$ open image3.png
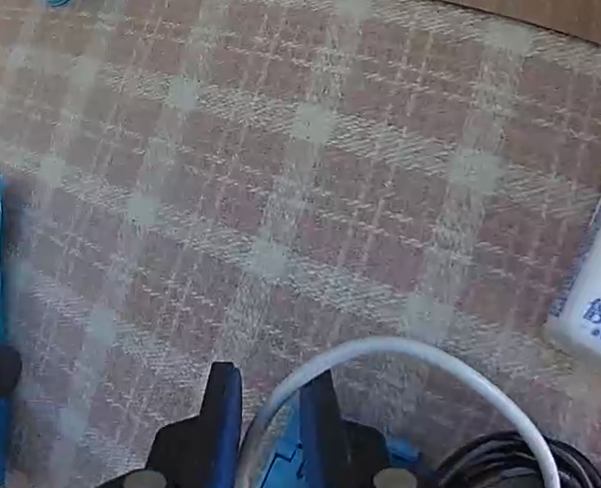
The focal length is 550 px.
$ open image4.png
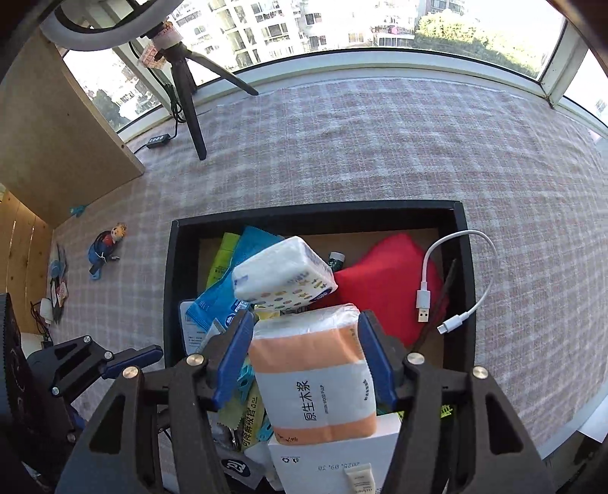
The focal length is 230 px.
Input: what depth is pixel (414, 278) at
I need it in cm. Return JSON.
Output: {"value_cm": 17.8}
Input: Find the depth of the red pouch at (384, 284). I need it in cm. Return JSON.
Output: {"value_cm": 17.6}
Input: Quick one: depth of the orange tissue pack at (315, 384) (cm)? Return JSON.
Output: {"value_cm": 13.1}
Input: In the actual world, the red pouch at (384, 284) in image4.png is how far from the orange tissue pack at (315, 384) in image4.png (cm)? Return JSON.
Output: {"value_cm": 9.2}
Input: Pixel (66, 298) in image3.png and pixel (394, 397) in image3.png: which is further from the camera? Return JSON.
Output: {"value": "pixel (66, 298) in image3.png"}
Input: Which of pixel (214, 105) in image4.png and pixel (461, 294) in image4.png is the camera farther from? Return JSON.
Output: {"value": "pixel (214, 105) in image4.png"}
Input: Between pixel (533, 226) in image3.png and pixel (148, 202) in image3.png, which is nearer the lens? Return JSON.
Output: {"value": "pixel (533, 226) in image3.png"}
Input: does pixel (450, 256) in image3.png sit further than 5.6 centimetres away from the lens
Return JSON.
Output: {"value": true}
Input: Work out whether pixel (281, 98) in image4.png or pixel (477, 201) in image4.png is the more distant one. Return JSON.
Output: {"value": "pixel (281, 98) in image4.png"}
